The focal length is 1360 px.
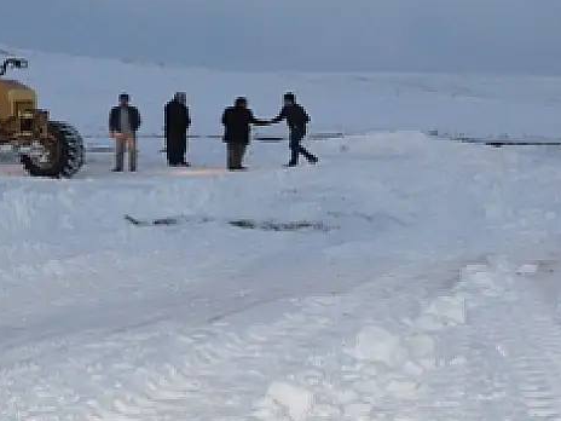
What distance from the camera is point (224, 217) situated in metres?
14.7

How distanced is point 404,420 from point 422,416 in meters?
0.11

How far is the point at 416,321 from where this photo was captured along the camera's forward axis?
7.86m

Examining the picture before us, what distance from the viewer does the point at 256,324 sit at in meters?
7.85

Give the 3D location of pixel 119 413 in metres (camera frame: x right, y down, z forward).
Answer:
(-0.67, 0.84, 5.65)

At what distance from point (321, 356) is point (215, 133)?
134 feet

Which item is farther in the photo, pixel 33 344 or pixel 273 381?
pixel 33 344

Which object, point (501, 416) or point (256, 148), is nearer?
point (501, 416)

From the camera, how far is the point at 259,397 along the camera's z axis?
592 centimetres

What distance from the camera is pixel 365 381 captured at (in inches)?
246

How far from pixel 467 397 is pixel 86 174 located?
57.1 feet

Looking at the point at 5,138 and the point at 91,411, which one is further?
the point at 5,138

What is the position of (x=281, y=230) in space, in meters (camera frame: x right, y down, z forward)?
(0.01, 0.20, 13.65)

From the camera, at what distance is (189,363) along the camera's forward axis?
21.9ft

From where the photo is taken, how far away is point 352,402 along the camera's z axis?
584cm

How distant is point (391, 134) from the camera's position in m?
31.3

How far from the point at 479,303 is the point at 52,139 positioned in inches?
539

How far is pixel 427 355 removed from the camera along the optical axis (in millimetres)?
6898

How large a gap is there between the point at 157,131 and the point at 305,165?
1165 inches

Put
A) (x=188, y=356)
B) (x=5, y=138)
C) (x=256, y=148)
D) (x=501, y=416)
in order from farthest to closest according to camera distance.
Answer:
(x=256, y=148), (x=5, y=138), (x=188, y=356), (x=501, y=416)

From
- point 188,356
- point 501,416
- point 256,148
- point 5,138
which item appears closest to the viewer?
point 501,416

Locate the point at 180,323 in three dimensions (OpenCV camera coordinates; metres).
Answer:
(-0.59, 0.67, 8.01)

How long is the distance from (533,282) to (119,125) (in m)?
14.6
